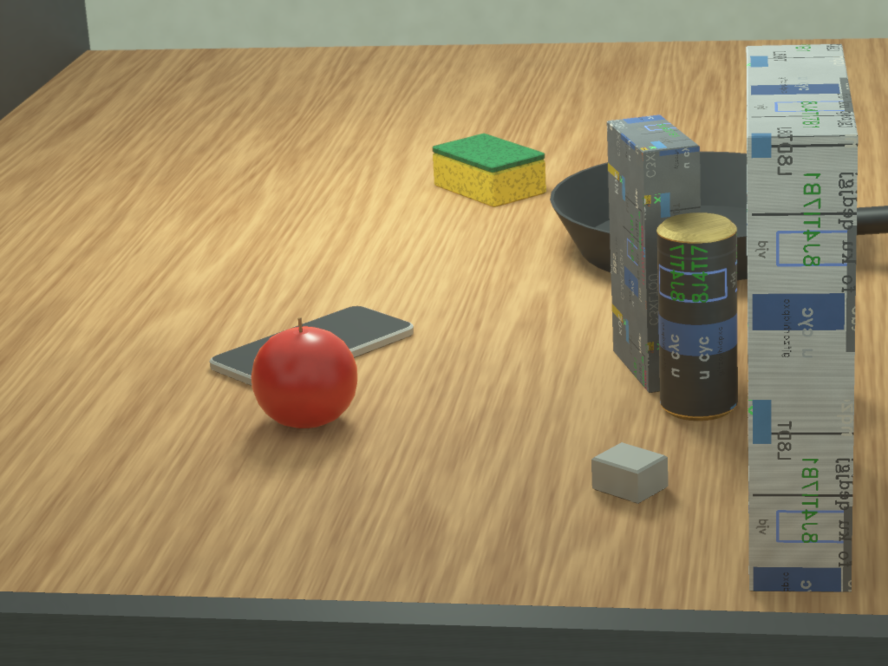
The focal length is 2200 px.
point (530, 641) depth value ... 0.96m.
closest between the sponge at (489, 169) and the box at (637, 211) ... The box.
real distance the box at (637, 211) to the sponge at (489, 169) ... 0.45m.
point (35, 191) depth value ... 2.08m.
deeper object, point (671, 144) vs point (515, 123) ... Point (515, 123).
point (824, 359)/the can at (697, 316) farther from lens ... The can at (697, 316).
